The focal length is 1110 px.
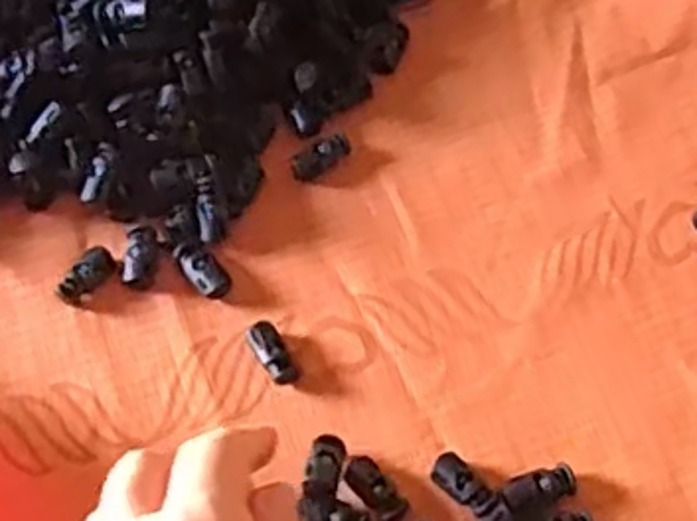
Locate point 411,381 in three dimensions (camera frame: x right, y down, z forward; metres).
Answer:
(0.026, 0.049, 0.448)

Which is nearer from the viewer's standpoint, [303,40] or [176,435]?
[176,435]

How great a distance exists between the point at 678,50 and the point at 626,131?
0.183 ft

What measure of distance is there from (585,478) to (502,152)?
160mm

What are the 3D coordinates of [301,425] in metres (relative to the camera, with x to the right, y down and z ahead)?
(-0.019, 0.065, 0.438)

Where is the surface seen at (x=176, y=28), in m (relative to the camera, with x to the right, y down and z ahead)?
(-0.076, -0.103, 0.504)

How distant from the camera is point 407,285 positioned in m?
0.473

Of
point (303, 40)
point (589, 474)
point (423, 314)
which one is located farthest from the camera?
point (303, 40)

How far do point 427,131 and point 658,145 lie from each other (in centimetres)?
10.6

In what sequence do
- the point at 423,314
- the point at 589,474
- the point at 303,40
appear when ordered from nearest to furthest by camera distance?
the point at 589,474, the point at 423,314, the point at 303,40

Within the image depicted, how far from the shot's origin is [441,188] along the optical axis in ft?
1.633

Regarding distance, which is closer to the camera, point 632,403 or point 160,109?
point 632,403

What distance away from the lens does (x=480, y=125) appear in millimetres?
514

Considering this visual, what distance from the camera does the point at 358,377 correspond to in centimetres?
45.0

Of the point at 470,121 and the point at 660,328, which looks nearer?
the point at 660,328

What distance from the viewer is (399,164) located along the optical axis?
505 mm

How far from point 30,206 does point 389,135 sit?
16.2cm

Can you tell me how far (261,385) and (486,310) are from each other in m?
0.098

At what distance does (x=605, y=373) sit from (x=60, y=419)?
218 mm

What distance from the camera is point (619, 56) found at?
530mm

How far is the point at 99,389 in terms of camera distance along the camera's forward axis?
1.488 ft

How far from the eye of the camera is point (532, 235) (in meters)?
0.480

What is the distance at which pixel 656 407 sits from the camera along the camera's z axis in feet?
1.432
